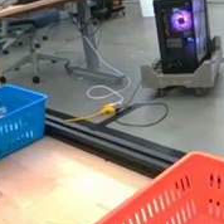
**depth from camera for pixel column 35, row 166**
48.7 centimeters

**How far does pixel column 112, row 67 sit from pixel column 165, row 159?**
277.1 centimeters

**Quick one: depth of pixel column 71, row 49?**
378.2 centimeters

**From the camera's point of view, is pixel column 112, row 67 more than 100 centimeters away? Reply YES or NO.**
YES

